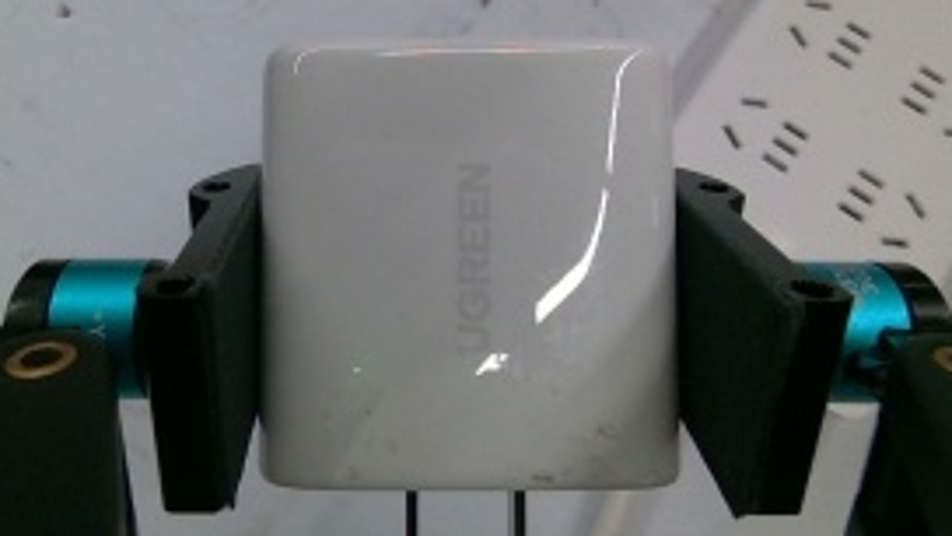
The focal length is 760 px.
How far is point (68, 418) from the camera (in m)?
0.064
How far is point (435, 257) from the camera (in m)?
0.092
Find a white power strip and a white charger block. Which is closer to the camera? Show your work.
White power strip: pixel (876, 85), depth ~ 23.0 cm
White charger block: pixel (467, 190), depth ~ 9.3 cm
Comparison: 9.3 < 23.0
Closer to the camera: white charger block
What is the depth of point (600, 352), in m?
0.092
